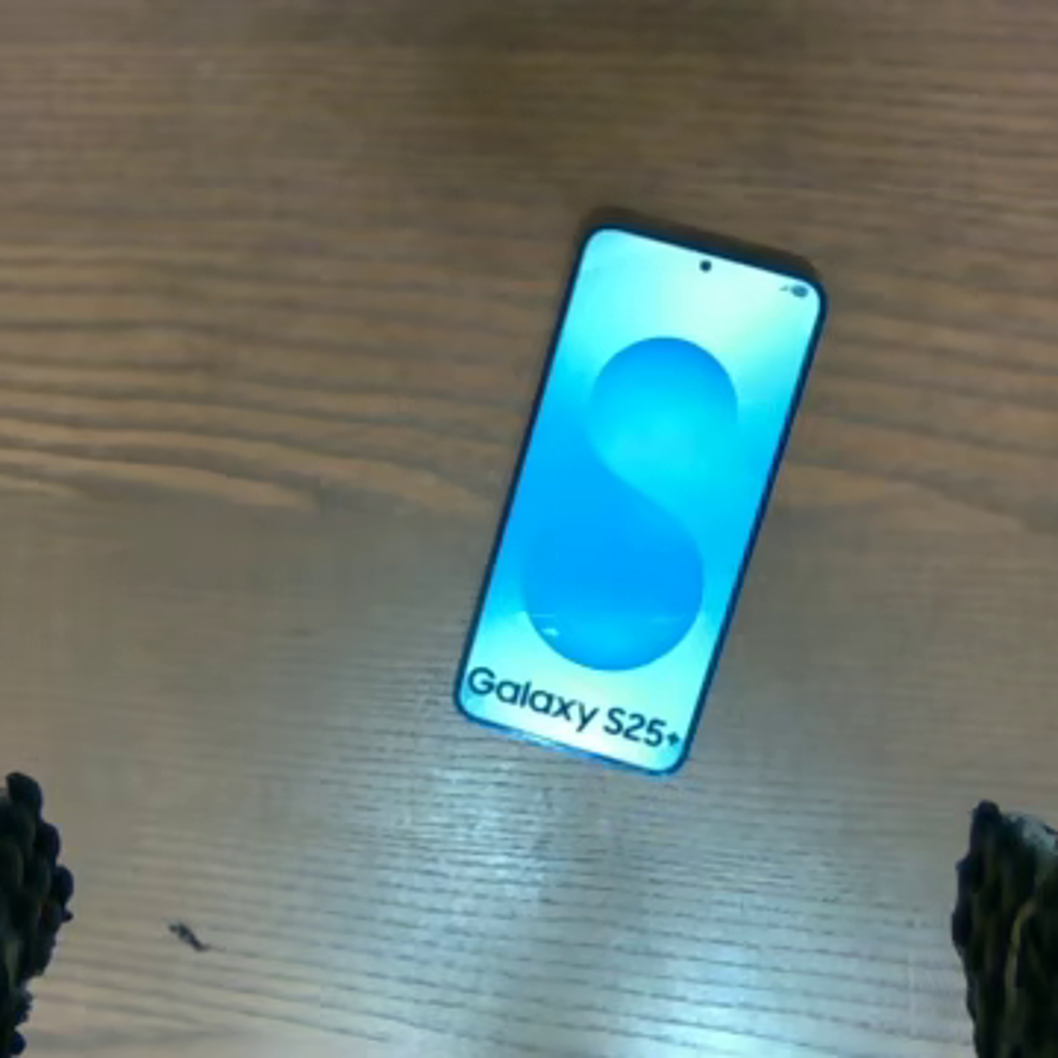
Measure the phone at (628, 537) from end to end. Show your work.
Real span ~ 16.2 cm
Edges: (568, 749), (715, 237)
Span in the image = sqrt((715 - 568)**2 + (749 - 237)**2) = 533 px
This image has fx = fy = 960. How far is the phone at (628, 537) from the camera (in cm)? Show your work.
Distance = focal length * real span / span in the image = 960 * 16.2 / 533 = 29.2 cm
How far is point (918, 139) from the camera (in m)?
0.281
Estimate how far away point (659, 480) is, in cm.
28.7
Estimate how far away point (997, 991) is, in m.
0.091
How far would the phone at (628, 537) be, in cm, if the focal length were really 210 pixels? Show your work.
Distance = focal length * real span / span in the image = 210 * 16.2 / 533 = 6.4 cm
